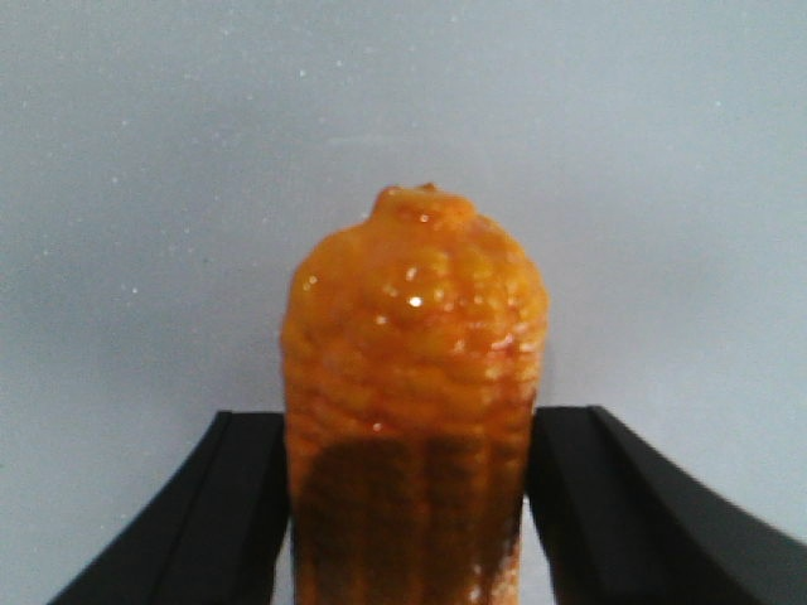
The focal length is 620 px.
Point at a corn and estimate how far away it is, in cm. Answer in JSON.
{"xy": [416, 320], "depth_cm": 8.7}
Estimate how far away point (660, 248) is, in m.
0.130
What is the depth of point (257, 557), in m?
0.084
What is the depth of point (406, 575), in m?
0.094
